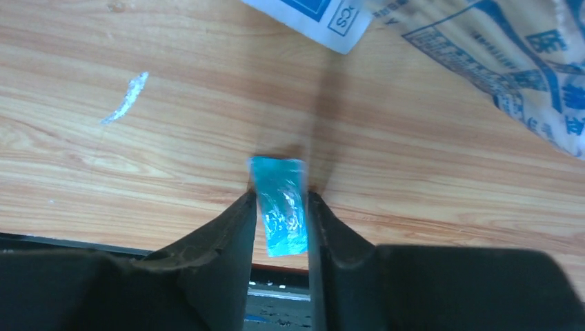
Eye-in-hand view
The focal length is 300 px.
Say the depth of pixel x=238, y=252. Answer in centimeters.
9.7 cm.
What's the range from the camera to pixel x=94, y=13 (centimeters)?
9.1 cm.
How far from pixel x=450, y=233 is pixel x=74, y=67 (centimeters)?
19.6 cm.
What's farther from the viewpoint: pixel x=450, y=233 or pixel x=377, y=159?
Pixel x=450, y=233.
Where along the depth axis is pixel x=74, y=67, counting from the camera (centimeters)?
10.3 cm.
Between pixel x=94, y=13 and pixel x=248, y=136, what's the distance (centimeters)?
6.5 cm.
